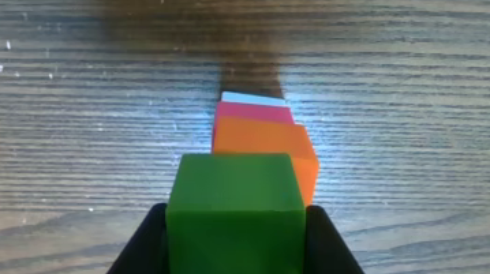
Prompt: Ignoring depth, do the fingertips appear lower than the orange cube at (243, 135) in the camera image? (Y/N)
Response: Y

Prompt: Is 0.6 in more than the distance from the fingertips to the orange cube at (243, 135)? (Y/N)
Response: N

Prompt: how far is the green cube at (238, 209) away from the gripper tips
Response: 0.017 m

